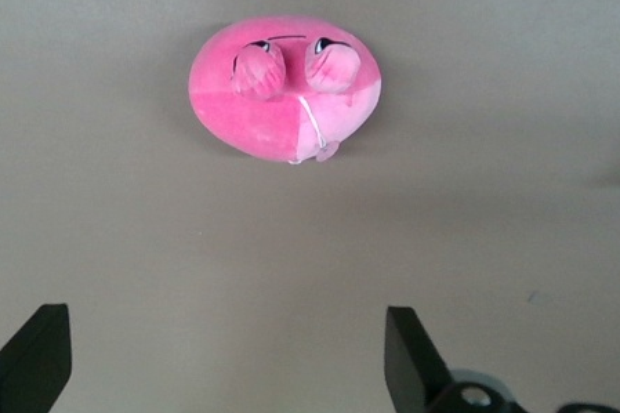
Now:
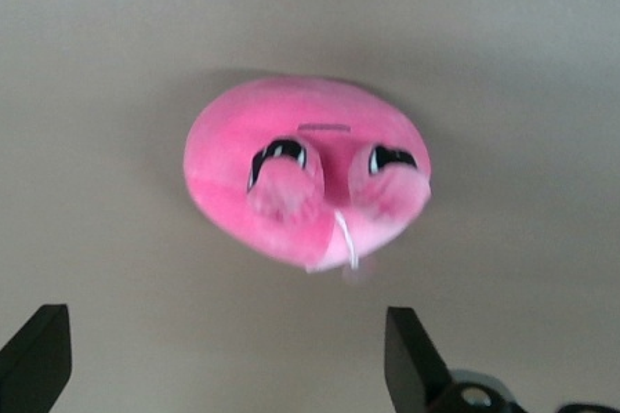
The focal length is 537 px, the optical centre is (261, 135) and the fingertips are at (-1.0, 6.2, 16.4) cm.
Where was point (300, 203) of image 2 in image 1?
[265, 73]
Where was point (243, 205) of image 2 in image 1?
[232, 103]
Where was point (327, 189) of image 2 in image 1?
[290, 77]
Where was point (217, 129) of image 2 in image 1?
[210, 52]
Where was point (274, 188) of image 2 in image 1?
[246, 68]
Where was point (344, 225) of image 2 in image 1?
[307, 107]
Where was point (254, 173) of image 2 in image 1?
[234, 67]
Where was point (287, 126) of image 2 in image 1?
[259, 37]
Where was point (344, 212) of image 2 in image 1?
[306, 97]
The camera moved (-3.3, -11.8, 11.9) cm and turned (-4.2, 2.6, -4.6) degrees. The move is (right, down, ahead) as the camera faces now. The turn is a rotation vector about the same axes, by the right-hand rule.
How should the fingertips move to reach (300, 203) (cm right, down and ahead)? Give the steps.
In image 1: (265, 73)
Lens distortion: small
Corrected for the turn = (265, 73) rotated by (4.2, -2.6, 4.6) degrees = (247, 32)
Shift in y = 32 − 203 = -171 px
Pixels from centre = 32 − 135 = -103 px
Depth = (focal length × move down − pixels from centre × move ahead) ÷ shift = (537 × (-11.8) − (-103) × 11.9) ÷ (-171) = (-6336.6 − (-1225.7)) ÷ (-171) = -5110.9 ÷ (-171) = 29.9 cm
Right of the camera = (x − centre x) × depth ÷ focal length = (300 − 261) × 29.9 ÷ 537 = 2.2 cm
Down from the camera = (y − centre y) × depth ÷ focal length = (203 − 135) × 29.9 ÷ 537 = 3.8 cm
Offset = (right, down, depth) − fingertips = (2.2, 3.8, 29.9) − (-1.0, 6.2, 16.4) = (3.2, -2.4, 13.5) cm
If I closed now, would that point be between the fingertips? no
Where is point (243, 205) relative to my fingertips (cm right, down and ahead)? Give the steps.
In image 1: (232, 103)
Lens distortion: small
Corrected for the turn = (232, 103) rotated by (4.2, -2.6, 4.6) degrees = (211, 60)
Shift in y = 60 − 205 = -145 px
Pixels from centre = 60 − 135 = -75 px
Depth = (focal length × move down − pixels from centre × move ahead) ÷ shift = (537 × (-11.8) − (-75) × 11.9) ÷ (-145) = (-6336.6 − (-892.5)) ÷ (-145) = -5444.1 ÷ (-145) = 37.5 cm
Right of the camera = (x − centre x) × depth ÷ focal length = (243 − 261) × 37.5 ÷ 537 = -1.3 cm
Down from the camera = (y − centre y) × depth ÷ focal length = (205 − 135) × 37.5 ÷ 537 = 4.9 cm
Offset = (right, down, depth) − fingertips = (-1.3, 4.9, 37.5) − (-1.0, 6.2, 16.4) = (-0.3, -1.3, 21.1) cm
If I closed now, would that point be between the fingertips? no
